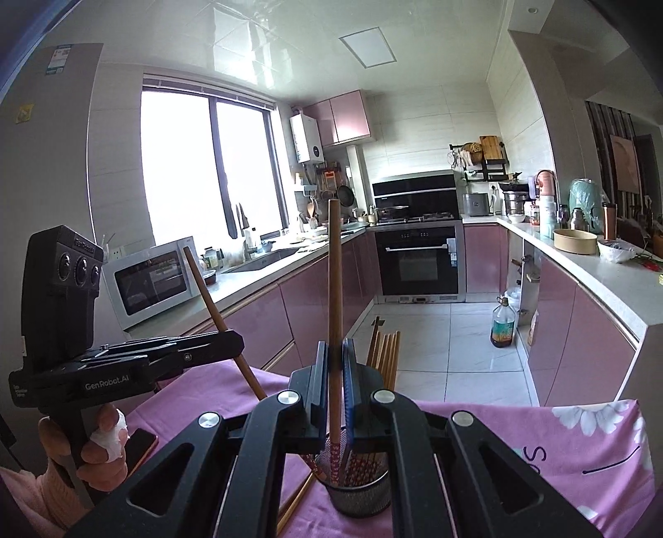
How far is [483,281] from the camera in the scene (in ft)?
6.881

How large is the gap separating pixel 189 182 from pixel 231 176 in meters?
0.429

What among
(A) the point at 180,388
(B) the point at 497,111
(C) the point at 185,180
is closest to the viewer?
(A) the point at 180,388

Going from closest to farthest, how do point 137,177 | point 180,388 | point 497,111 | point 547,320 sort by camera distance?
point 180,388 → point 547,320 → point 137,177 → point 497,111

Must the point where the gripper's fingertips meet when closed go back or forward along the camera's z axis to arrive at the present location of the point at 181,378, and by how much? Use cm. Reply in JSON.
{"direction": "forward", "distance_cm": 39.6}

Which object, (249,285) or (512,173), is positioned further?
(512,173)

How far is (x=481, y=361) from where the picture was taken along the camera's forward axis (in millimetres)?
1416

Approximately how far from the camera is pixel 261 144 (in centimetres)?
214.1

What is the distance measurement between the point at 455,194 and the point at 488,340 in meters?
1.533

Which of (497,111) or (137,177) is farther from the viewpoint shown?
(497,111)

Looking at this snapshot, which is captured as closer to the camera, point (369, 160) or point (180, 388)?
point (180, 388)

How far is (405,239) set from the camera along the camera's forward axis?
2281 millimetres

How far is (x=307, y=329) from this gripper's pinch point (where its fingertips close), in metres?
1.342

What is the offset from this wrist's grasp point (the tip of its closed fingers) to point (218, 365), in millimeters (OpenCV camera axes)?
(-288, 161, 443)

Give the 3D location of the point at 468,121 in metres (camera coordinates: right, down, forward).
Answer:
(1.473, -1.795, 2.033)

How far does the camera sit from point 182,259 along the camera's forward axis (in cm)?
88.7

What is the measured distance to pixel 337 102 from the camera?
230.1 centimetres

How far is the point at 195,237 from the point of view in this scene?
5.049ft

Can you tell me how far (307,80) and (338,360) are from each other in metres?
2.613

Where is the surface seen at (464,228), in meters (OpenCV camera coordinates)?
(1.170, -0.516, 2.014)

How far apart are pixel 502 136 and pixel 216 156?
2783mm

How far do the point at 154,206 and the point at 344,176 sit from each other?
2183 millimetres

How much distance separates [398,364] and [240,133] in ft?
7.538

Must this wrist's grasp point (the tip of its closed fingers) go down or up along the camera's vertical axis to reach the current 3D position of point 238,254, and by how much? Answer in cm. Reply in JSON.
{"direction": "up", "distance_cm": 24.7}

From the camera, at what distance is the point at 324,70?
5.424 ft

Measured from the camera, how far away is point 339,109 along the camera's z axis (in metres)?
2.327

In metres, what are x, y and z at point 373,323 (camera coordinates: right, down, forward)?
(0.364, 0.335, 2.248)
